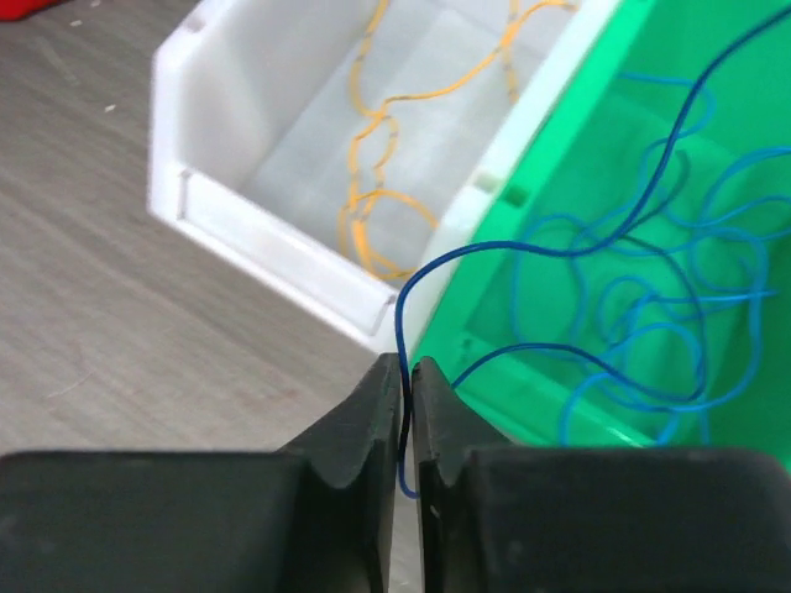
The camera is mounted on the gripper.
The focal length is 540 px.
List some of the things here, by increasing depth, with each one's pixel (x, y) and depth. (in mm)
light blue string: [755, 298]; 220 mm
white plastic bin: [253, 119]; 224 mm
orange string: [354, 216]; 242 mm

